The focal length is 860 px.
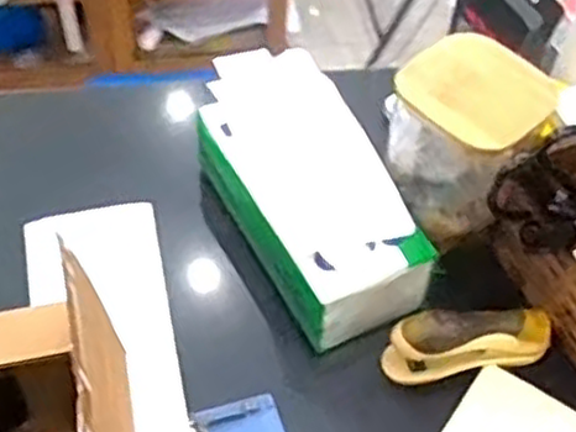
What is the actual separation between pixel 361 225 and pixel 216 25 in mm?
1464

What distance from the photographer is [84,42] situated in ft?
6.572

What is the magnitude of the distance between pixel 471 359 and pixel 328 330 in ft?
0.384

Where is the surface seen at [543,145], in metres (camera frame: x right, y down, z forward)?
(0.172, -0.048, 0.580)

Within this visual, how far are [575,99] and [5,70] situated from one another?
170.2 centimetres

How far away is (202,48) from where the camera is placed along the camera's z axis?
80.17 inches

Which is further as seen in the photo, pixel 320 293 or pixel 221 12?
pixel 221 12

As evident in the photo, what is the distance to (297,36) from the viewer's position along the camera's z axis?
7.356 ft

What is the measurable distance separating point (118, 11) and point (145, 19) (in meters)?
0.097

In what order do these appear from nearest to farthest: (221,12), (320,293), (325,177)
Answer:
(320,293) < (325,177) < (221,12)

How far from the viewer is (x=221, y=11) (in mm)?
1998

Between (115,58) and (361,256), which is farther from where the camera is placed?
(115,58)

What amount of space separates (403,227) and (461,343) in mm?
95

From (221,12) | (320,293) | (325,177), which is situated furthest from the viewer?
(221,12)

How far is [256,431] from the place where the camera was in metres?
0.604

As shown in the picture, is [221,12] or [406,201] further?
[221,12]

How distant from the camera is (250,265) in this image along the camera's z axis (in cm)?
69.7

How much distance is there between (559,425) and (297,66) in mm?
356

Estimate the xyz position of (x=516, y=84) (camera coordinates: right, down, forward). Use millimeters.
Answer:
(165, -95, 626)

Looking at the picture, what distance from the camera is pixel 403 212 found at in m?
0.641

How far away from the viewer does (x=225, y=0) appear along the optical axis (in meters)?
1.987

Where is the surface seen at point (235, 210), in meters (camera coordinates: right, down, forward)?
(-0.042, -0.004, 0.697)

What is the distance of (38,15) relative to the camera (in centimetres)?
204.0
